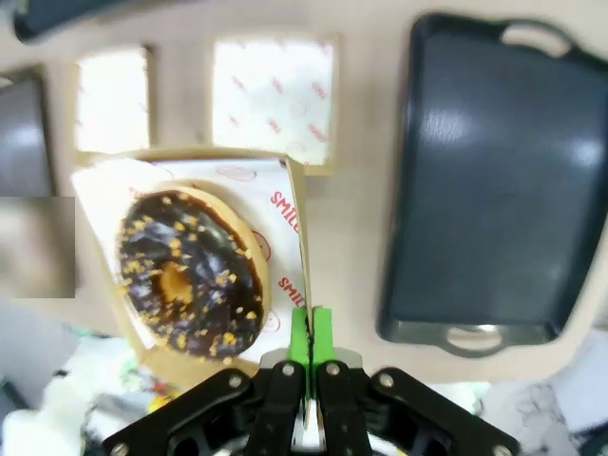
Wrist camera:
[request] Judging from the image, how far is the surface at <55, 228> from the surface at <28, 344> in cm?
[reply] ~267.7 centimetres
[request] Judging from the image, how far is the surface at <352, 245> from the surface at <349, 422> in cm?
[reply] ~32.5 centimetres
[request] Judging from the image, how far is the surface at <115, 171> from the surface at <115, 70> in cm?
[reply] ~30.9 centimetres
[request] Out of the surface at <55, 228> and the surface at <349, 422>, which one is the farther away?
[reply] the surface at <55, 228>
[request] Is the surface at <28, 344> set back farther from the camera than the surface at <352, 245>? Write 1 for yes and 0 for no.
[reply] 1
